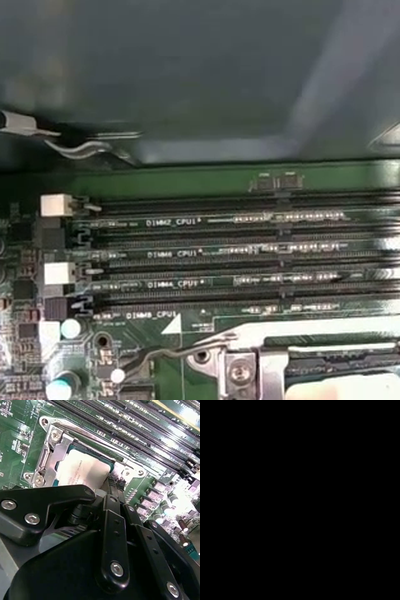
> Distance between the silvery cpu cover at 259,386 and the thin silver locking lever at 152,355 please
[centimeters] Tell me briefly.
Approximately 3.6 cm.
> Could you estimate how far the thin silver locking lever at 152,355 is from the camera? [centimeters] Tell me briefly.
Looks like 16.2 cm.
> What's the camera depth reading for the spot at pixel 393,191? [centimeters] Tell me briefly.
About 16.6 cm from the camera.
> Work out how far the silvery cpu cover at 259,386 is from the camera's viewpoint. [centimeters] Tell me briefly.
About 15.5 cm.
